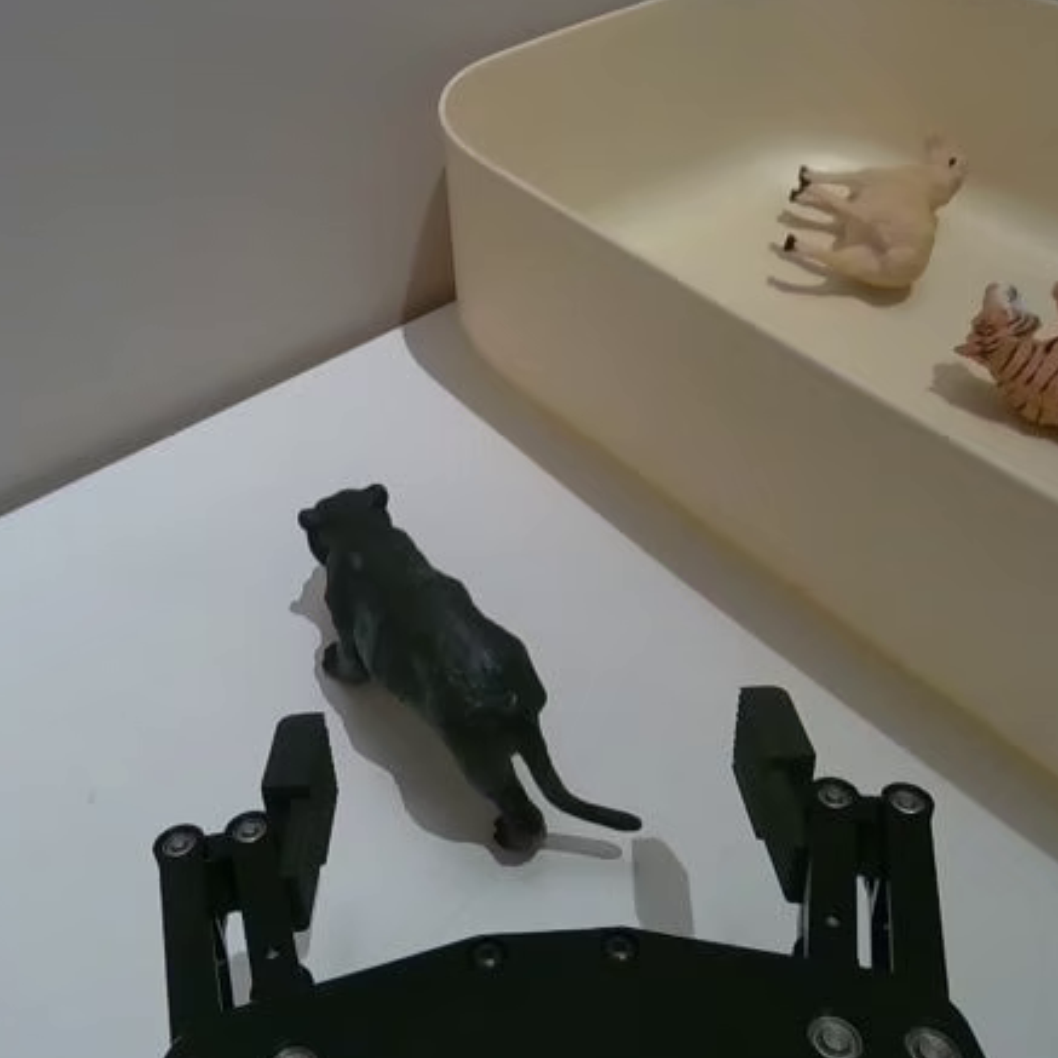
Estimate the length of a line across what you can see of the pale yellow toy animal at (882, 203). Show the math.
Real span ≈ 5.5 cm
Opposite edges: (800, 170), (935, 224)
Span in pixels = √((935 - 800)² + (224 - 170)²) = 145 px
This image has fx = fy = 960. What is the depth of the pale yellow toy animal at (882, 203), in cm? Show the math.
Depth = focal length × real span / span in pixels = 960 × 5.5 / 145 = 36.4 cm
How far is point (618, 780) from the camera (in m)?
0.224
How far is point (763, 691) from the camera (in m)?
0.175
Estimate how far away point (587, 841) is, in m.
0.214
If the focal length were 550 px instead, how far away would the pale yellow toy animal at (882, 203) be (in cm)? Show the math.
Depth = focal length × real span / span in pixels = 550 × 5.5 / 145 = 20.9 cm
